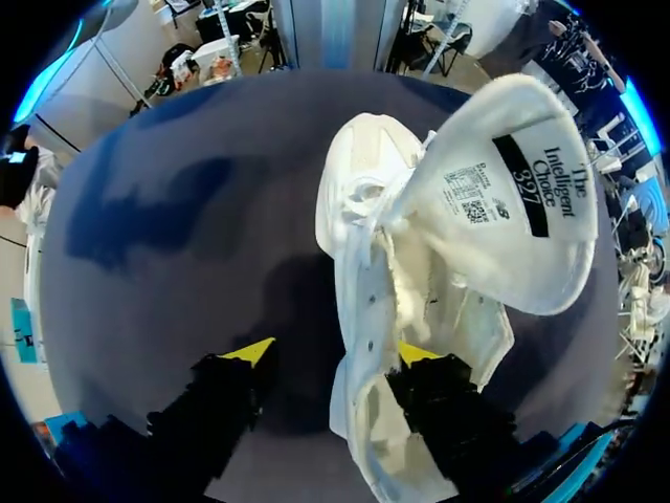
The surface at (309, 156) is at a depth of 20.3 cm.
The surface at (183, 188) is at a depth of 19.7 cm.
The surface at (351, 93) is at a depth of 22.3 cm.
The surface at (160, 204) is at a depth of 19.4 cm.
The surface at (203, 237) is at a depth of 18.7 cm.
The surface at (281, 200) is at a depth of 19.4 cm.
